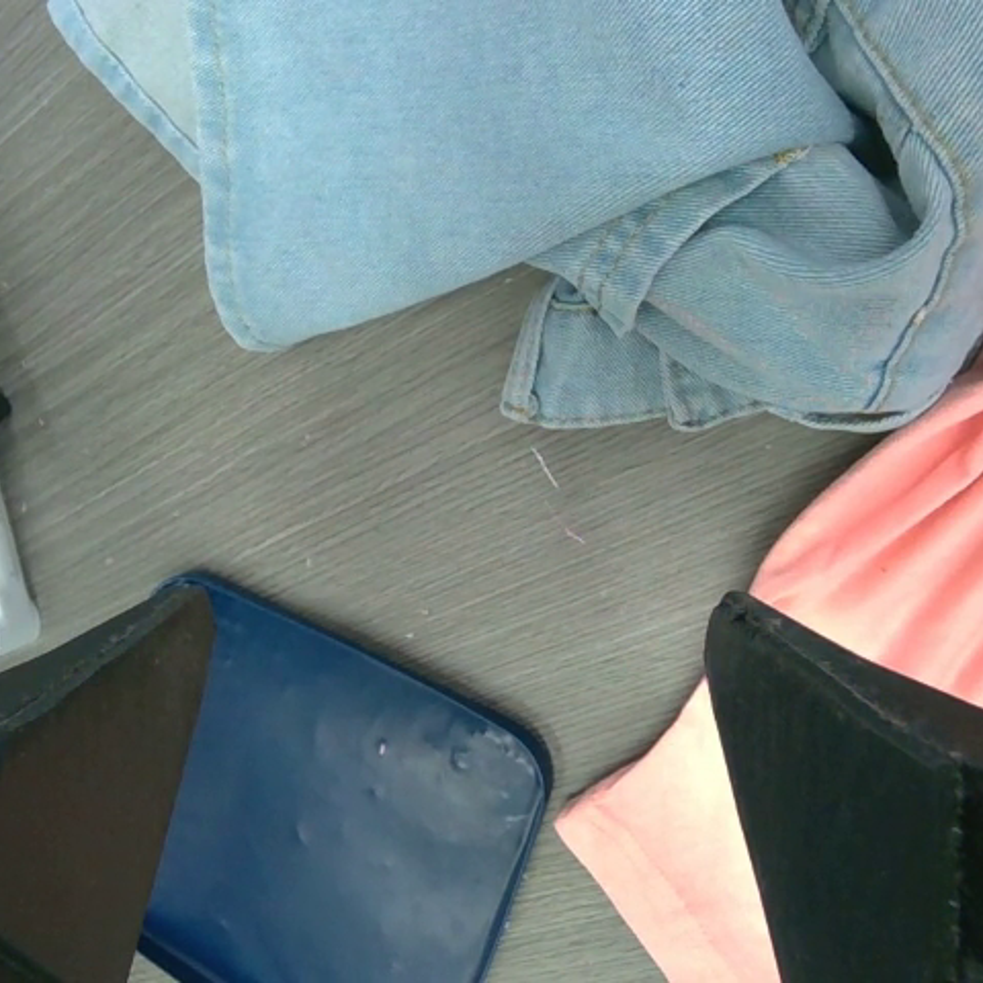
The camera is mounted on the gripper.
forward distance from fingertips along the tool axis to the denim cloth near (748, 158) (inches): 4
